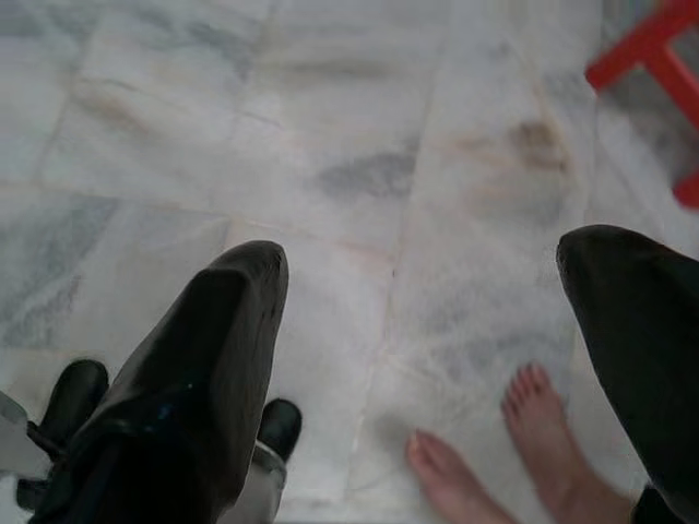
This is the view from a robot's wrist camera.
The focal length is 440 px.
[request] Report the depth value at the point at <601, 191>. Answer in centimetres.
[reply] 82.3 centimetres
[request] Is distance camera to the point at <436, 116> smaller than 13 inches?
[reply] Nope
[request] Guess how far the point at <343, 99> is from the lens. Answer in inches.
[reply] 31.6 inches
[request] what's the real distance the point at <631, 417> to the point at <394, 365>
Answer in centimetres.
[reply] 62.4 centimetres
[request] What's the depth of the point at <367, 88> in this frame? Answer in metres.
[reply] 0.816 metres
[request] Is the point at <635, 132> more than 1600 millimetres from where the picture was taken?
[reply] Nope
